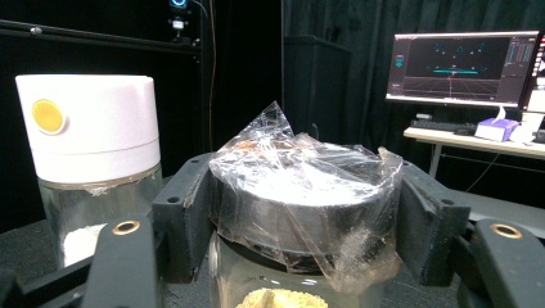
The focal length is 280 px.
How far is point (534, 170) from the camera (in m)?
1.361
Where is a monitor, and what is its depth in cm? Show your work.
Location: (468, 68)
Endpoints: (462, 34), (462, 104)
Apparent size = 104 - 34 = 70 px
True size ≈ 34.7 cm
Distance from the camera = focal length · true size / apparent size = 280 · 34.7 / 70 = 138.8 cm
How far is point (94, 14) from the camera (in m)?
0.993
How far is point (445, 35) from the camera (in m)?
1.405
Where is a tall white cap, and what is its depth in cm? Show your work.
Location: (89, 112)
Endpoints: (84, 75), (93, 181)
Apparent size = √((93 - 84)² + (181 - 75)²) = 106 px
True size ≈ 4.8 cm
Distance from the camera = focal length · true size / apparent size = 280 · 4.8 / 106 = 12.7 cm
